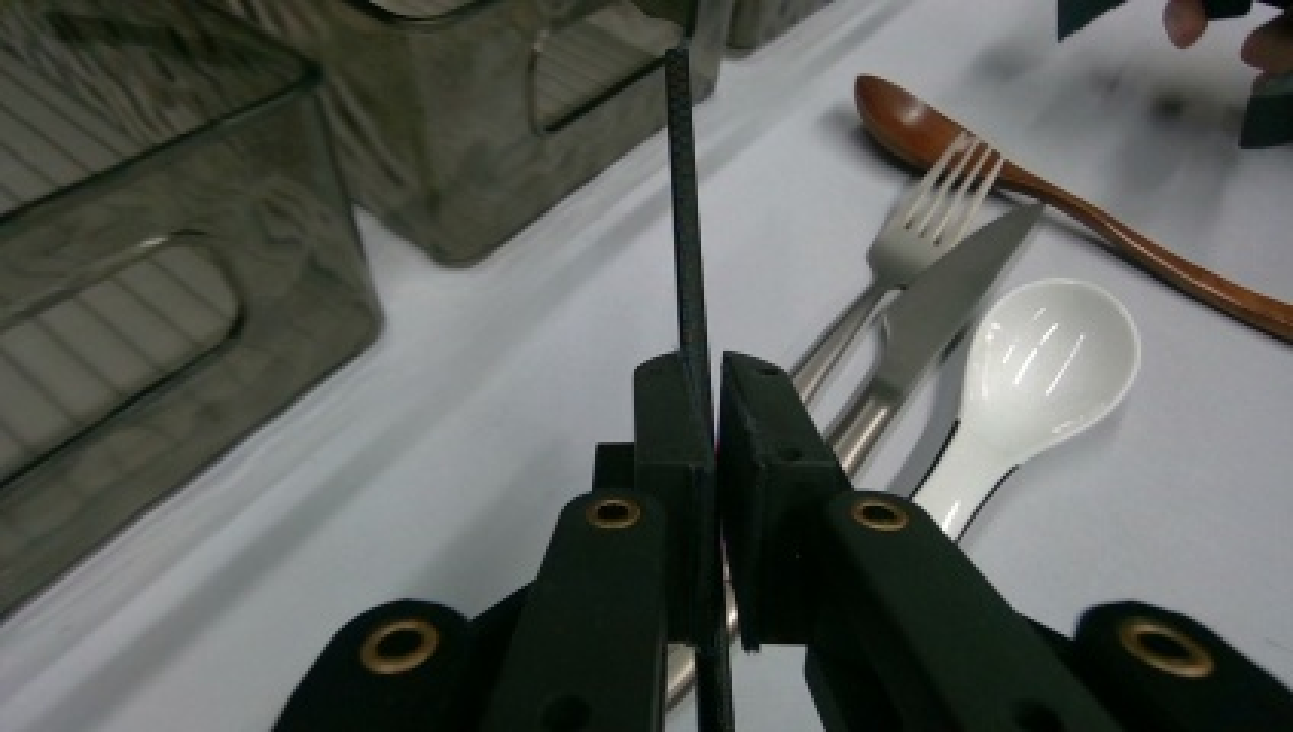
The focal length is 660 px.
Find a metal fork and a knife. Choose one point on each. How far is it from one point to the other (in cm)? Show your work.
Metal fork: pixel (928, 224), depth ≈ 23.8 cm
Knife: pixel (928, 315), depth ≈ 21.0 cm
Offset across the image ≈ 3.7 cm
Depth offset = 23.8 − 21.0 = 2.8 cm
Straight-line distance = √(offset across the image² + depth offset²) = √(3.7² + 2.8²) = 4.6 cm
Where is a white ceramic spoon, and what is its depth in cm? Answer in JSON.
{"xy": [1053, 361], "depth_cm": 19.1}
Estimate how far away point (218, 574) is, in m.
0.145
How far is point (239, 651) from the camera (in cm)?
13.6
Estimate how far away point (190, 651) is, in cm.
13.5
